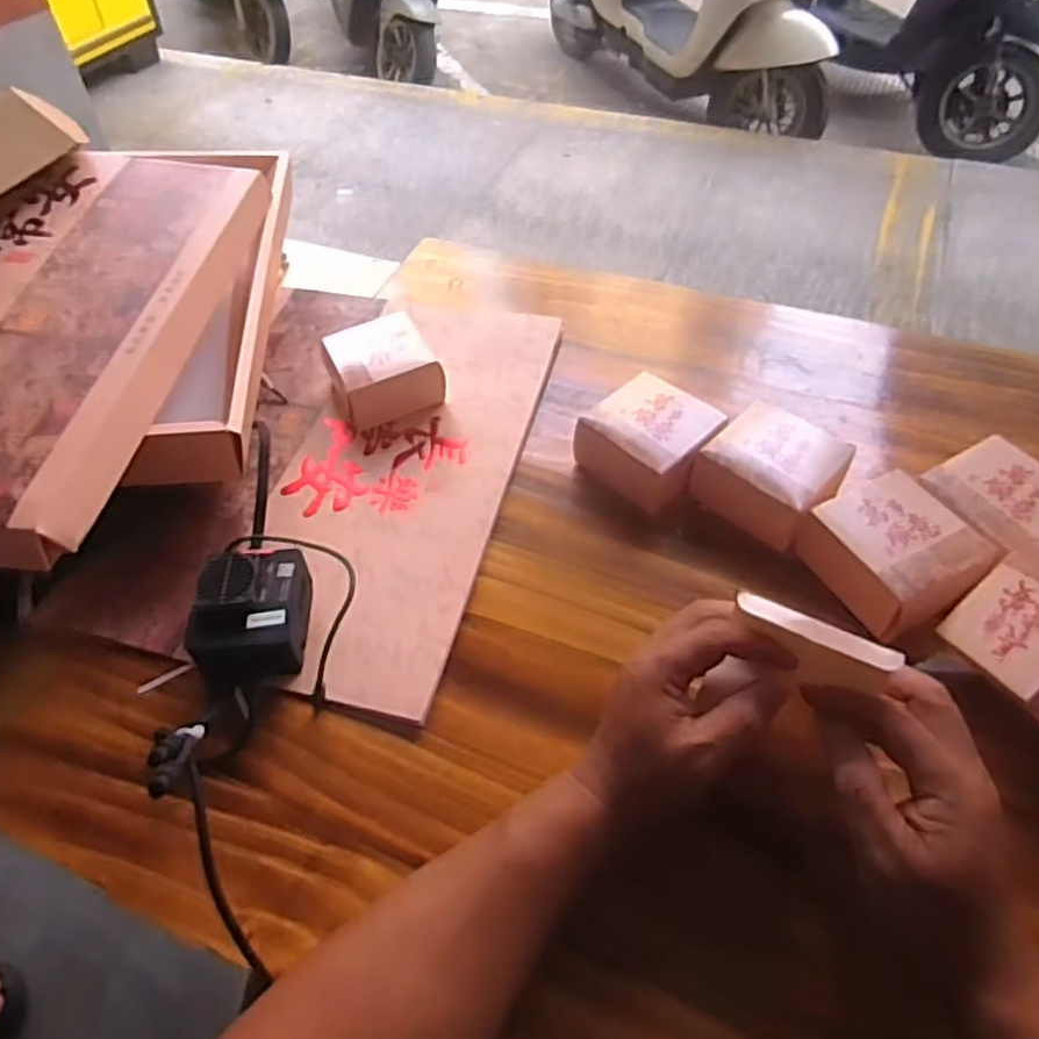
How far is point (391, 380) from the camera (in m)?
0.676
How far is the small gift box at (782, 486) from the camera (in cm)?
59.5
